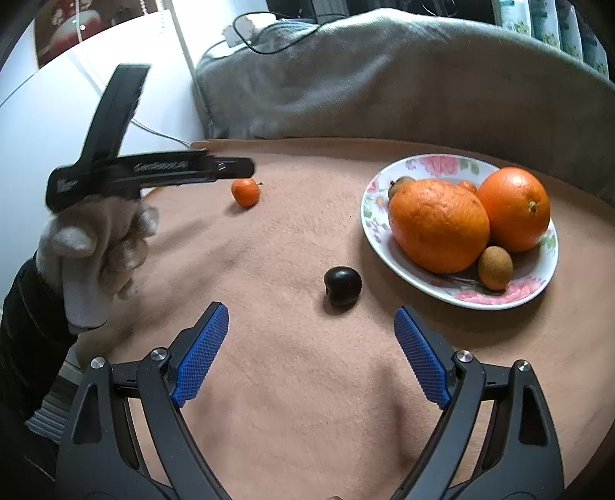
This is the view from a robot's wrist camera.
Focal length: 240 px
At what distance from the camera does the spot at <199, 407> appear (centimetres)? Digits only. 12.3
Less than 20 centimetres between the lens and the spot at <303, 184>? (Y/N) N
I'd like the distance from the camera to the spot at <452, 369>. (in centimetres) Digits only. 6.3
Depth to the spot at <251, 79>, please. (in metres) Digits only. 0.311
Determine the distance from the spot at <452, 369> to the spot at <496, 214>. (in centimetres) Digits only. 11.5
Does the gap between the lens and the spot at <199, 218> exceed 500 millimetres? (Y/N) N
